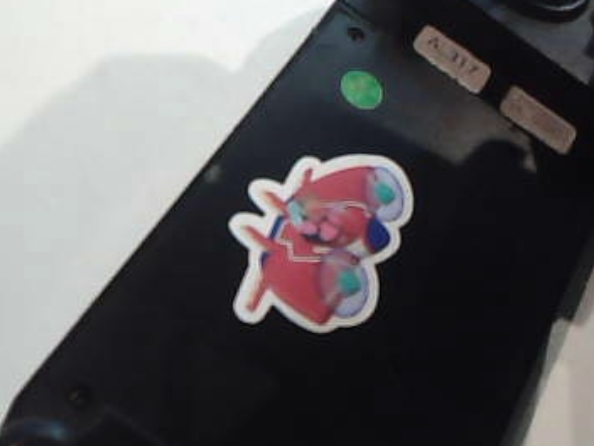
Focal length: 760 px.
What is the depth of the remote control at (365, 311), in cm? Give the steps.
Actual span ≈ 8.7 cm
Edge pixels: (197, 176), (522, 437)
Span in the image = sqrt((522 - 197)^2 + (437 - 176)^2) = 417 px
Distance from the camera = focal length * actual span / span in the image = 760 * 8.7 / 417 = 15.9 cm
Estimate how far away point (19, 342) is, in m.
0.158
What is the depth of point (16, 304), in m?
0.160
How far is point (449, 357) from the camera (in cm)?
15.9
